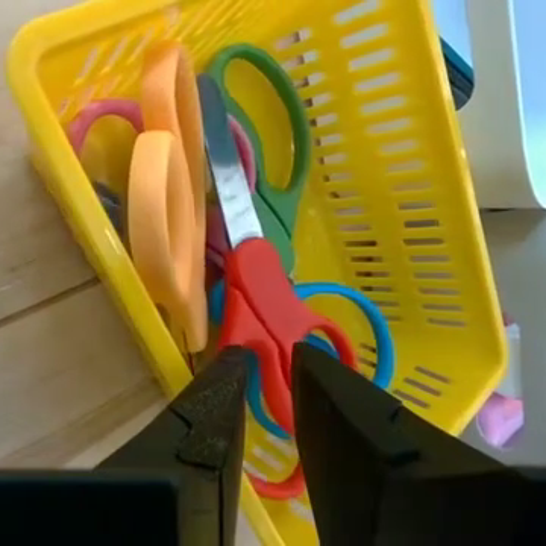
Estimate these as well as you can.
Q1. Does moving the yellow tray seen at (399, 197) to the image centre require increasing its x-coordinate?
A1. no

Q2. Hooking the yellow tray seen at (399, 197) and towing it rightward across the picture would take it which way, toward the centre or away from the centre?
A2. away from the centre

